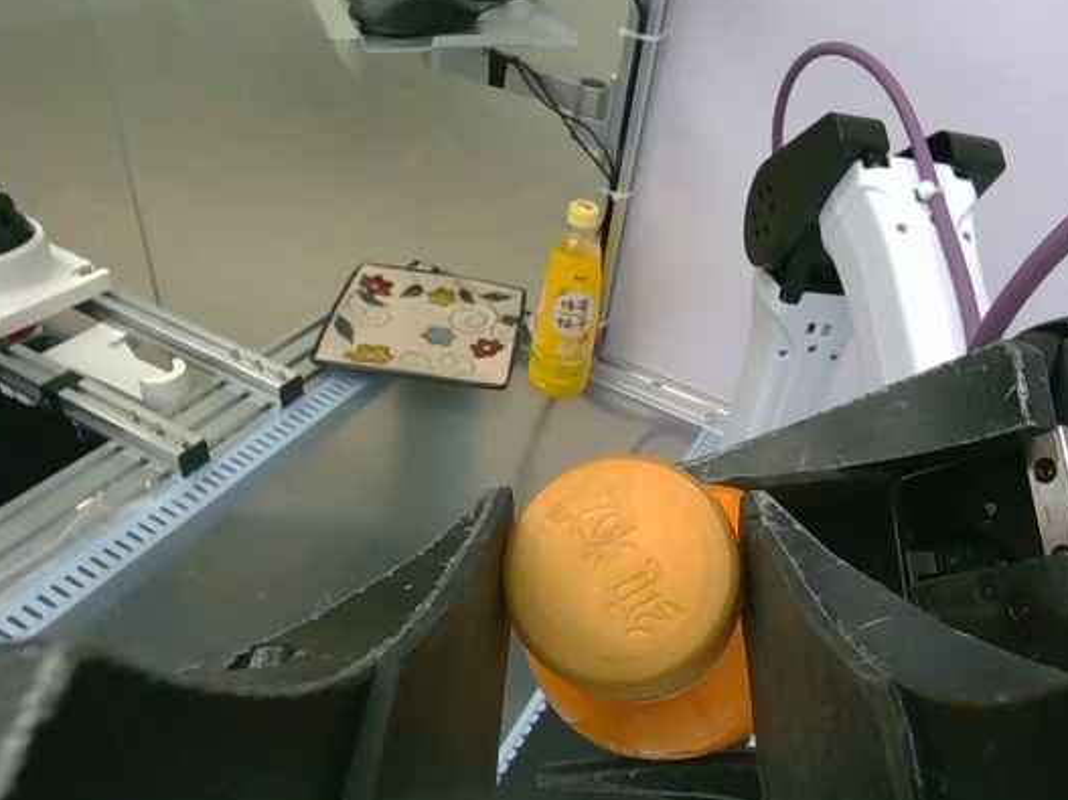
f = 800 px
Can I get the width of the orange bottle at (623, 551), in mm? 35 millimeters
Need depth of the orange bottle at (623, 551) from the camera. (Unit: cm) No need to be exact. 12 centimeters
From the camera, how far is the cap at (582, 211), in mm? 778 millimeters
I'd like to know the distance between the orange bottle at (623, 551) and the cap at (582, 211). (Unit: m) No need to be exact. 0.69 meters
